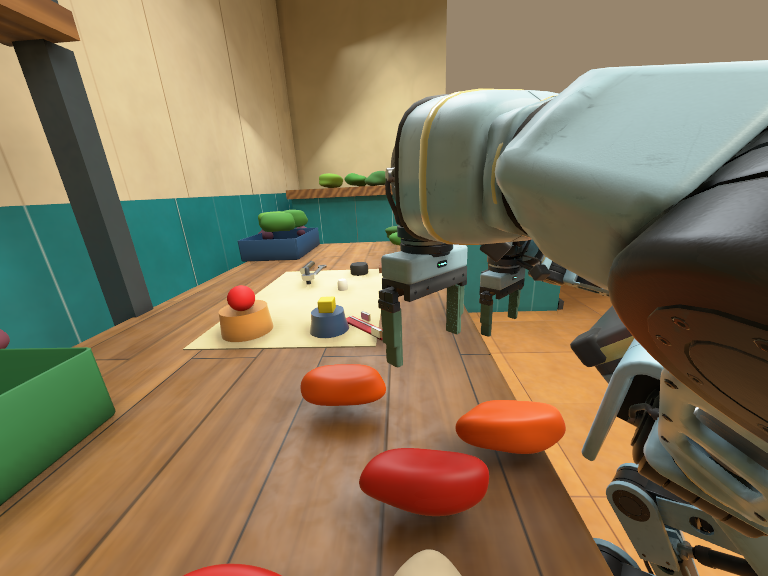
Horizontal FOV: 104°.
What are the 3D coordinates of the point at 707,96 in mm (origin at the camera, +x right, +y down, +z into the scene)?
(99, -58, 91)

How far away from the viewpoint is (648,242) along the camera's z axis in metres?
0.080

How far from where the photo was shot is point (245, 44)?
212.2 cm

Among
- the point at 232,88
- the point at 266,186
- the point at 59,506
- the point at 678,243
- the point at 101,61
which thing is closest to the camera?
the point at 678,243

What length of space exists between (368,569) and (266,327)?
20.04 inches

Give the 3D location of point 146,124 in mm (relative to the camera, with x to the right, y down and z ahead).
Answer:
(-1002, -690, 1265)

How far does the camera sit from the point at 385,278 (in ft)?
1.161

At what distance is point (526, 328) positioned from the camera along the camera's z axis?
2362 mm

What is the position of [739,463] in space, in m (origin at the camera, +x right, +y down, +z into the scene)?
(0.181, 0.089, 0.152)

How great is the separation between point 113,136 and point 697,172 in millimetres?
1596

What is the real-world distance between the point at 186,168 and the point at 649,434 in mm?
1880

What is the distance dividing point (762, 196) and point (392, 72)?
3.400m

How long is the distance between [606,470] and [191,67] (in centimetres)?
267.1

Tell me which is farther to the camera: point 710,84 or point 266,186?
point 266,186

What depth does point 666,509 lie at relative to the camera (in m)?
0.630

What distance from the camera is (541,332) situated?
90.11 inches

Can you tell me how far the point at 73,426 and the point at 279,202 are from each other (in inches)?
98.32

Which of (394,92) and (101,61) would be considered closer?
(101,61)

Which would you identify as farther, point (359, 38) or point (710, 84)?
point (359, 38)

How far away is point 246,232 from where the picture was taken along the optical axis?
6.762ft

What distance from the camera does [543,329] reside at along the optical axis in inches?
91.86

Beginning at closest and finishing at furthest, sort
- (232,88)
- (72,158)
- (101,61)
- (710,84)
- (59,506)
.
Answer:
(710,84) → (59,506) → (72,158) → (101,61) → (232,88)

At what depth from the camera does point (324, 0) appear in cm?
266.3
